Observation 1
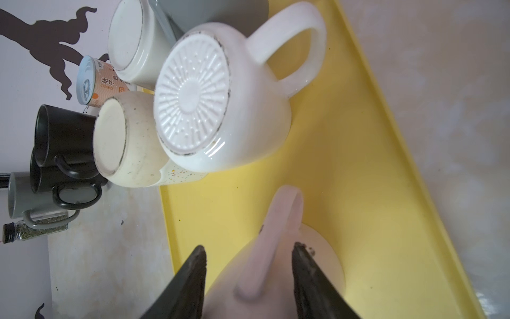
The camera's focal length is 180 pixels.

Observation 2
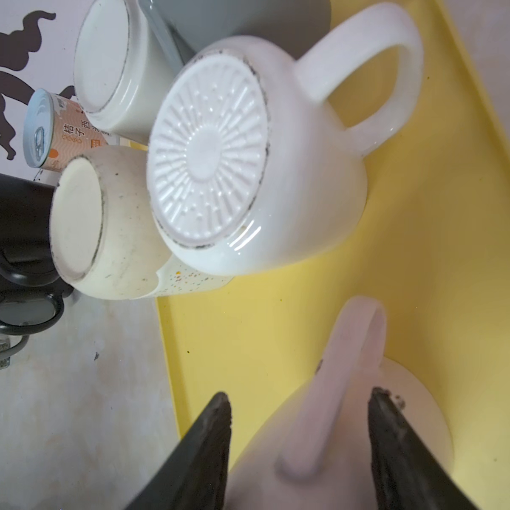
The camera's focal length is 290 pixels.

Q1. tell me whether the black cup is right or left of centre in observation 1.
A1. Left.

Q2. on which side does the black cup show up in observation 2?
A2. Left.

